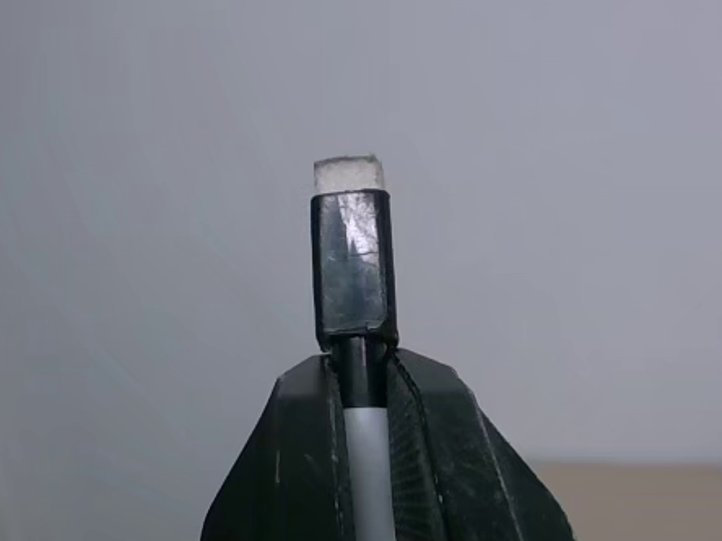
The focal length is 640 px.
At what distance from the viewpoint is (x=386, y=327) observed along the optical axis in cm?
9.8

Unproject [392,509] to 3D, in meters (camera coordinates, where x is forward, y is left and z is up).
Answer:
(0.085, -0.004, -0.032)

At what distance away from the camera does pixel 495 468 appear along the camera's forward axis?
0.07m

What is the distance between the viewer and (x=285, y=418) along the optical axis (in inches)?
3.00

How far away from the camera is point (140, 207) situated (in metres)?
0.79

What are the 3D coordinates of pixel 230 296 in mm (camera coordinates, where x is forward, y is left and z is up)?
(760, 157, -31)

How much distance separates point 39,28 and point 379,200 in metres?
0.86

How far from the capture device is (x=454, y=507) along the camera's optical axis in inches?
2.49

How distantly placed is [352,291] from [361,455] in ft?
0.08

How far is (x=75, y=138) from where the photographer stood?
2.648 ft

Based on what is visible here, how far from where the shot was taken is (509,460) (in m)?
0.07

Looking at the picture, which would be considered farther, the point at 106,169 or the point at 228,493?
the point at 106,169

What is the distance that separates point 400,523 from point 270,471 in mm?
21

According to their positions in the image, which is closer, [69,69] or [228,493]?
[228,493]

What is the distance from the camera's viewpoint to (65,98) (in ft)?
2.63

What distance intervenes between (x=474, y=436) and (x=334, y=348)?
0.03 metres

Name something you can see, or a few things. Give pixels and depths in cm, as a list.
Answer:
- marker (355, 257): 10.3 cm

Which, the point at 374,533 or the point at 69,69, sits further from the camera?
the point at 69,69
